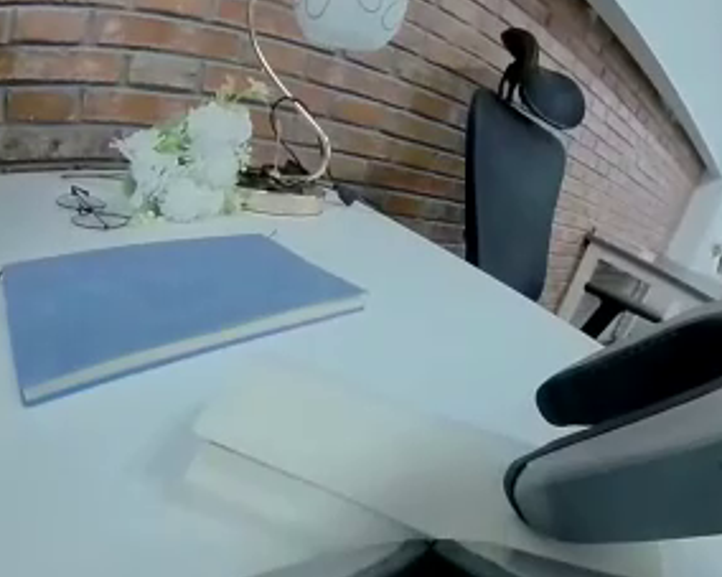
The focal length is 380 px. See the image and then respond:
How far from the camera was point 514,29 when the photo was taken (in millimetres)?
719

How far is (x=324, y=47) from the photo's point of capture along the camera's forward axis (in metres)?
0.702

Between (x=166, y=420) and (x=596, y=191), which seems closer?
(x=166, y=420)

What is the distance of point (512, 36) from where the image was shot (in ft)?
2.398

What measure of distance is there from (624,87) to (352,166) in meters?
1.137

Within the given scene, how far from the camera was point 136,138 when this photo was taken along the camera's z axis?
368 mm

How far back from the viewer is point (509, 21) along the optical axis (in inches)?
33.67

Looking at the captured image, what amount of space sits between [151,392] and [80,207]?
313mm

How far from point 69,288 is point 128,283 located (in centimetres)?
3.7

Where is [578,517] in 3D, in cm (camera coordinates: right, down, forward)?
(5.5, 5.8, 7.8)

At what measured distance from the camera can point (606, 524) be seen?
0.073 meters

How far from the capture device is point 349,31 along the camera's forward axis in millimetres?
431

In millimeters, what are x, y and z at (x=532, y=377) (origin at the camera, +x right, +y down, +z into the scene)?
(119, 60, 245)

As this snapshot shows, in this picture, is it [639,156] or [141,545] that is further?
[639,156]

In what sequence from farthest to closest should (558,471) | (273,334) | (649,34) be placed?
(649,34)
(273,334)
(558,471)

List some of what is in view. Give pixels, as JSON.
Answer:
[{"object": "case", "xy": [372, 448]}]

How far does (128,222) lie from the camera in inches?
14.48

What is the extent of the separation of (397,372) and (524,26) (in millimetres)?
1062
